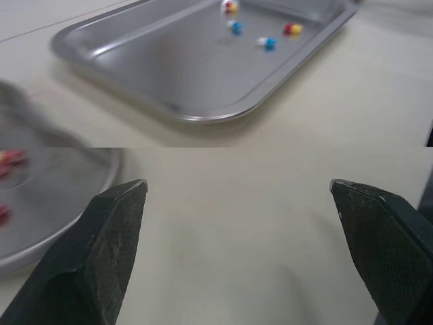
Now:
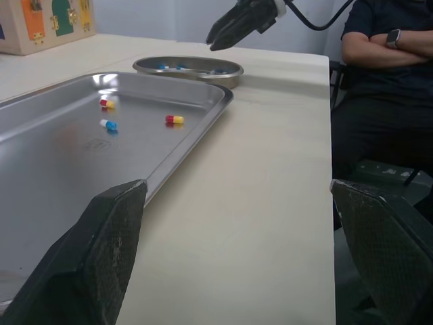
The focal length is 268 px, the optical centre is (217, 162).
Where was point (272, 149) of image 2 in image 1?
[386, 69]
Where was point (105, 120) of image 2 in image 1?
[233, 21]
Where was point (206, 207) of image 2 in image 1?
[319, 103]
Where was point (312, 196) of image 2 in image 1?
[418, 113]
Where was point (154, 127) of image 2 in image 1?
[273, 34]
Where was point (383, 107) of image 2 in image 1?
out of view
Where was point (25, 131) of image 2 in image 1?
[167, 23]
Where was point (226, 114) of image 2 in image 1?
[342, 31]
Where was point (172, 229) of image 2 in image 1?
[292, 112]
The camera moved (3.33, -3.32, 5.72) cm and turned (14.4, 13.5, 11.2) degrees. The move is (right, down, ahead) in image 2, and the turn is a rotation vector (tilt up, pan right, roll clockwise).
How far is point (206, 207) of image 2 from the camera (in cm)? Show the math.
Same point in image 1: (319, 103)
Lens distortion: small
Corrected for the turn = (319, 103) rotated by (-14.4, -13.5, -11.2) degrees = (244, 161)
Parallax in y = 161 − 207 = -46 px
Pixels from centre = 161 − 162 = -1 px
Depth = (focal length × move down − pixels from centre × move ahead) / parallax = (268 × (-3.32) − (-1) × 5.72) / (-46) = (-889.76 − (-5.72)) / (-46) = -884.04 / (-46) = 19.2 cm
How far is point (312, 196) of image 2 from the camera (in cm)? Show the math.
Same point in image 1: (418, 113)
Lens distortion: small
Corrected for the turn = (418, 113) rotated by (-14.4, -13.5, -11.2) degrees = (324, 156)
Parallax in y = 156 − 196 = -40 px
Pixels from centre = 156 − 162 = -6 px
Depth = (focal length × move down − pixels from centre × move ahead) / parallax = (268 × (-3.32) − (-6) × 5.72) / (-40) = (-889.76 − (-34.32)) / (-40) = -855.44 / (-40) = 21.4 cm
